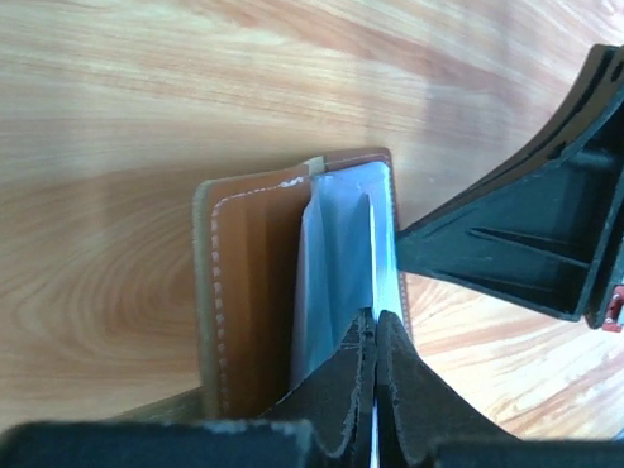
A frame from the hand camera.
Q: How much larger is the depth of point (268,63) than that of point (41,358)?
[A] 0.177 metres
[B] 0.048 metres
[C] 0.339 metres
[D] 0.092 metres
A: B
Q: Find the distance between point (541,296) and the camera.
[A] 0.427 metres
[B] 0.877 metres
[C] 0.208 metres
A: C
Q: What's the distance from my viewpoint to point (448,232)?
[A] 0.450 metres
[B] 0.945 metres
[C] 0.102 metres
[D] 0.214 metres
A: D
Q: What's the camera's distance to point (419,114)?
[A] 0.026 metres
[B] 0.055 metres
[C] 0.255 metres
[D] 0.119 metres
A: C
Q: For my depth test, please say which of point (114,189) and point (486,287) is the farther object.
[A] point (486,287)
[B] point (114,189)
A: A
